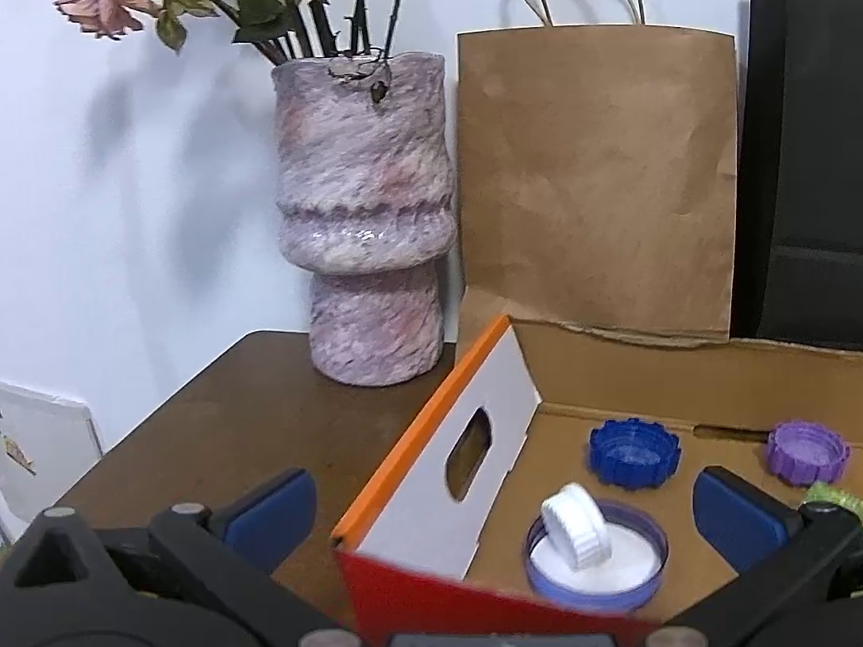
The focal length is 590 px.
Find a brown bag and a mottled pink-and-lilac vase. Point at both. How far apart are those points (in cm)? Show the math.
Brown bag: at (595, 138), depth ≈ 40.0 cm
Mottled pink-and-lilac vase: at (365, 174), depth ≈ 37.0 cm
Gap in the image plane ≈ 15.8 cm
Depth gap = 40.0 − 37.0 = 3.0 cm
Straight-line distance = √(gap in the image plane² + depth gap²) = √(15.8² + 3.0²) = 16.1 cm
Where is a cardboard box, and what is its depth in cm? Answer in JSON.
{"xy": [405, 543], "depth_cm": 22.7}
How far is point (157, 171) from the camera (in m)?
0.533
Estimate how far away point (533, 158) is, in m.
0.418
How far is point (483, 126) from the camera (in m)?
0.427
